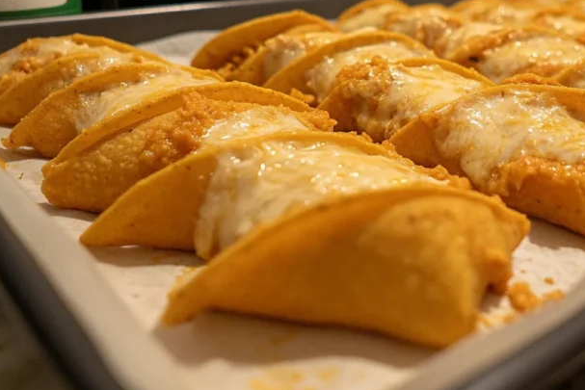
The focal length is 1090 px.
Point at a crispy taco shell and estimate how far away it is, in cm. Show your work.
Pixel: (366, 265)
Opposite edges: (171, 295), (518, 244)
Span in the image = sqrt((518 - 171)^2 + (295 - 244)^2) = 351 px
Physical span ≈ 13.7 cm
Distance = focal length * physical span / span in the image = 1090 * 13.7 / 351 = 42.5 cm
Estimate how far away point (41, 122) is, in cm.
53.6
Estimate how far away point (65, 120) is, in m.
0.535
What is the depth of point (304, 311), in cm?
42.6
